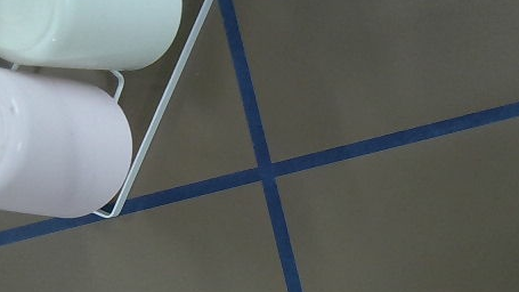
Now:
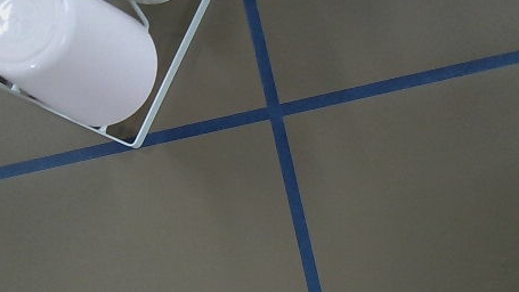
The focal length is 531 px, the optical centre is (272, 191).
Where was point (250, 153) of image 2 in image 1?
[241, 218]
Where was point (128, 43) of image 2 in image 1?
[97, 134]
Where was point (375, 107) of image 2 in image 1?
[377, 165]
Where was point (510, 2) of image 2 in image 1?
out of view
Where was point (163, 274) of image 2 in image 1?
out of view
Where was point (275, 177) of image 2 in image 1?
[269, 244]
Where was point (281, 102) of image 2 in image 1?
[273, 161]
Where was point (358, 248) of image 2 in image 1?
out of view
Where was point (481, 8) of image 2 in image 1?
[493, 52]
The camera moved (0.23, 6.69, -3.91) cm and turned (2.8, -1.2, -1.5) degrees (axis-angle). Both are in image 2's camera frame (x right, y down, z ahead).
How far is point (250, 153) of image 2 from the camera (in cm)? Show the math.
In image 1: (241, 218)
Lens distortion: small
Without the rotation = (241, 218) rotated by (-2.8, 1.2, 1.5) degrees = (251, 243)
Shift in y = 243 - 153 = 90 px
Pixels from centre = 243 - 191 = 52 px
Depth = (focal length * move down - pixels from centre * move ahead) / shift = (531 * 6.69 - 52 * (-3.91)) / 90 = (3552.39 - (-203.32)) / 90 = 3755.71 / 90 = 41.7 cm
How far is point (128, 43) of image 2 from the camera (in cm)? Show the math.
In image 1: (97, 134)
Lens distortion: small
Without the rotation = (97, 134) rotated by (-2.8, 1.2, 1.5) degrees = (111, 156)
Shift in y = 156 - 43 = 113 px
Pixels from centre = 156 - 191 = -35 px
Depth = (focal length * move down - pixels from centre * move ahead) / shift = (531 * 6.69 - (-35) * (-3.91)) / 113 = (3552.39 - 136.85) / 113 = 3415.54 / 113 = 30.2 cm
